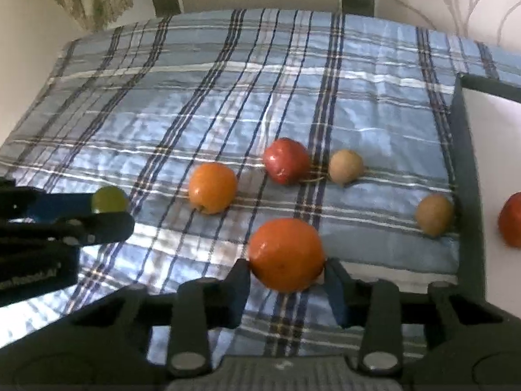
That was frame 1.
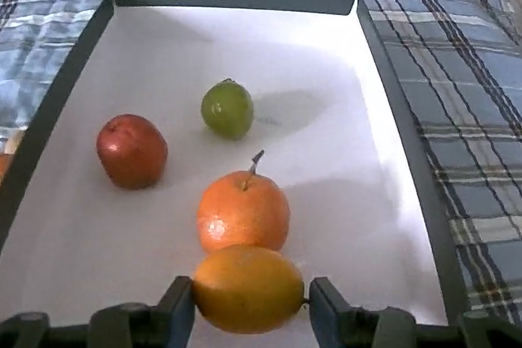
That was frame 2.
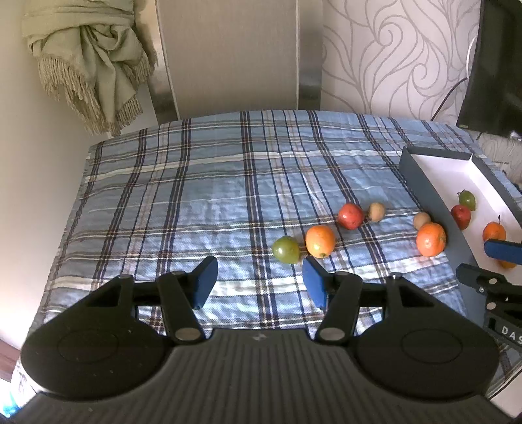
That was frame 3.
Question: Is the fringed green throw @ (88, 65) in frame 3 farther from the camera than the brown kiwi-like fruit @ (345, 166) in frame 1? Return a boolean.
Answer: True

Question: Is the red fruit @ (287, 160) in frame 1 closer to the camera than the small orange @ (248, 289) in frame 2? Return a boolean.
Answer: False

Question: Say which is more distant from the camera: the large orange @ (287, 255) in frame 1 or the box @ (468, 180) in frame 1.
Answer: The box.

